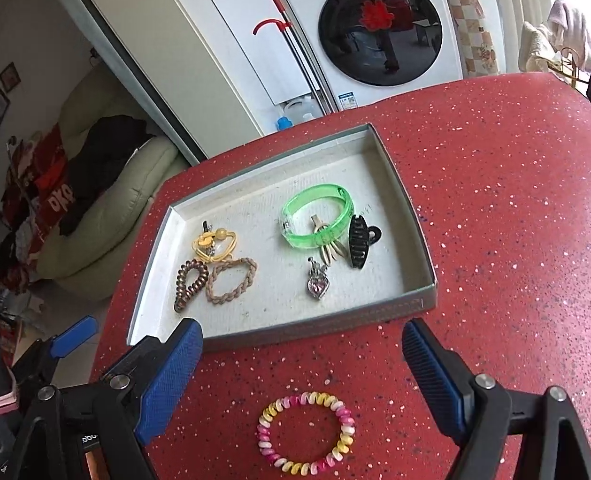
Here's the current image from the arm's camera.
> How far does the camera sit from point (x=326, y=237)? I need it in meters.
Roughly 0.247 m.
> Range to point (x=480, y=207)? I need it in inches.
Roughly 8.5 in.
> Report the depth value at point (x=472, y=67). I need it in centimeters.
Roughly 93.4 cm.
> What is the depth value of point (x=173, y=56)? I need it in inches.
Roughly 29.7 in.
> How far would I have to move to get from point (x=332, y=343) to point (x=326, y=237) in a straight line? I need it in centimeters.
Roughly 9.0 cm.
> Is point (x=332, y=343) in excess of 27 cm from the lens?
Nope.
